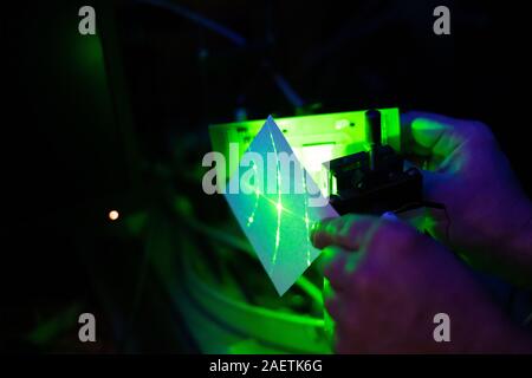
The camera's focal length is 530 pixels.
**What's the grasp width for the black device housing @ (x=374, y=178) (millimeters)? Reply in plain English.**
The real width of the black device housing @ (x=374, y=178) is roughly 82mm.

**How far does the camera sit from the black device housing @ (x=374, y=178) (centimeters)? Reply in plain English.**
The z-distance from the camera to the black device housing @ (x=374, y=178) is 42.3cm.

